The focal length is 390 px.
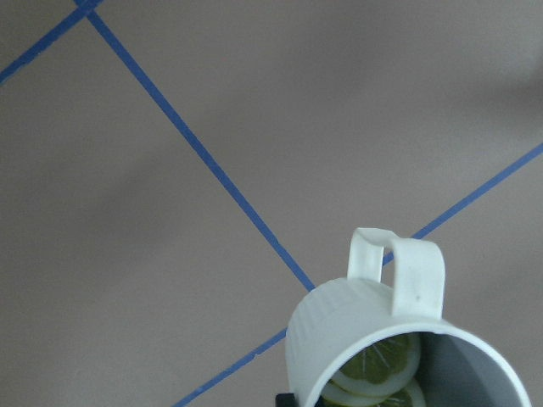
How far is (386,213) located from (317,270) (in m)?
0.102

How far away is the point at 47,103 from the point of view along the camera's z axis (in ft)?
1.259

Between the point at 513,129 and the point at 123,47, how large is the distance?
418mm

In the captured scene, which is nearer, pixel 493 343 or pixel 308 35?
pixel 308 35

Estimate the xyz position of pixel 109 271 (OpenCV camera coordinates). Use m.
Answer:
(-0.178, 0.072, 0.430)

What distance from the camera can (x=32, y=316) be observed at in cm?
43.5

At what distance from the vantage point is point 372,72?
40.5 cm

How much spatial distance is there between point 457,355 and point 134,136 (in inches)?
13.48

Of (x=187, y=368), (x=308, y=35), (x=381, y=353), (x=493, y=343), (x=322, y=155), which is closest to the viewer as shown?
(x=381, y=353)

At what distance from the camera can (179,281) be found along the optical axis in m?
0.441

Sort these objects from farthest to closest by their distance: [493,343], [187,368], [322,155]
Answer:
[493,343] → [187,368] → [322,155]

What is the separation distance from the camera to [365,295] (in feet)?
0.625

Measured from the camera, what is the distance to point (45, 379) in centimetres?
45.4

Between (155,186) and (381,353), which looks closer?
(381,353)

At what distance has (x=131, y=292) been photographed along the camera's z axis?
1.438 ft

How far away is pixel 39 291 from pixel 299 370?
370mm

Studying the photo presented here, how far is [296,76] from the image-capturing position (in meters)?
0.400

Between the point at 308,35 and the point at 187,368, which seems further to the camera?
the point at 187,368

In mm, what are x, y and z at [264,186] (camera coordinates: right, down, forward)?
(-8, -21, 424)

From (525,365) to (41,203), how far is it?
616 mm

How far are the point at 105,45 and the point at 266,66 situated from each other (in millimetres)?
156

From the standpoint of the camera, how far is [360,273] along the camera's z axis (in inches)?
9.12

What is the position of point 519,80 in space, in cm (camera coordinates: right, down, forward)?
(26.5, -13.4, 42.0)
